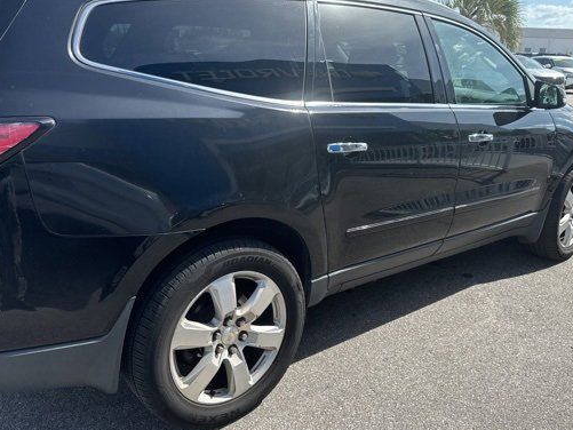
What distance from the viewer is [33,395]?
2515mm

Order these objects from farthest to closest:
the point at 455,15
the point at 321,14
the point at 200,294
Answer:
the point at 455,15, the point at 321,14, the point at 200,294

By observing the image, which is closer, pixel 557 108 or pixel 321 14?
pixel 321 14

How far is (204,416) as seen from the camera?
224 cm

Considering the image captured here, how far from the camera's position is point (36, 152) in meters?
1.71

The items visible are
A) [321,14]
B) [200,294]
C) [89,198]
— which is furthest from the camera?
[321,14]

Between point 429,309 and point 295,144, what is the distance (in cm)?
169

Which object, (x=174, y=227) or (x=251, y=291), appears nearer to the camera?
(x=174, y=227)

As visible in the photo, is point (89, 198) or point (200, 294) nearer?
point (89, 198)

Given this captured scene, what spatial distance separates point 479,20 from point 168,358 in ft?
70.3

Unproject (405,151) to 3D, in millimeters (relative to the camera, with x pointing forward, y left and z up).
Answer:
(2755, -598, 319)

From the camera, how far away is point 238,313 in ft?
7.35

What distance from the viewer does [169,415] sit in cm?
215

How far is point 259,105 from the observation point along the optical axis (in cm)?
220

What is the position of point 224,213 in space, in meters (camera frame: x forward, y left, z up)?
(2.08, 0.24, 0.01)

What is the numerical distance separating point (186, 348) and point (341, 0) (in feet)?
5.77

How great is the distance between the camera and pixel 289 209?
2292 millimetres

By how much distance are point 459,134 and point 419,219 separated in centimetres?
53

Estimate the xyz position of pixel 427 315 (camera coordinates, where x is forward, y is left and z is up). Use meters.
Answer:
(3.35, -0.86, -0.61)

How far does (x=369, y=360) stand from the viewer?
2848 mm

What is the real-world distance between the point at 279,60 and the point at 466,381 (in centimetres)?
177

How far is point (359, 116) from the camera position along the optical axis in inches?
99.8

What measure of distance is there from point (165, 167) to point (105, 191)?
0.22m
